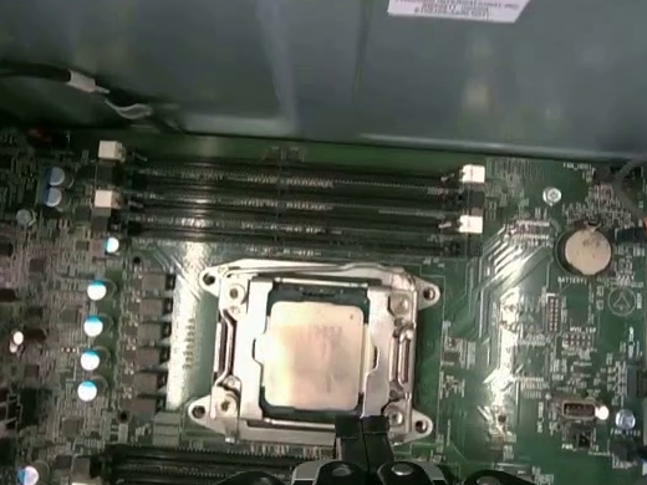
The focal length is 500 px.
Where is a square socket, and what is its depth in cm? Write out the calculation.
Location: (239, 362)
Endpoints: (215, 349), (414, 357)
Size in the image = sqrt((414 - 215)^2 + (357 - 349)^2) = 199 px
Physical size ≈ 8.2 cm
Distance = focal length * physical size / size in the image = 500 * 8.2 / 199 = 20.6 cm
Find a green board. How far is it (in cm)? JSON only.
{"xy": [533, 318], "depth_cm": 21.1}
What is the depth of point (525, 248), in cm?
21.3
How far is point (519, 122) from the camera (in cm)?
18.1
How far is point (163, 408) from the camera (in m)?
0.206
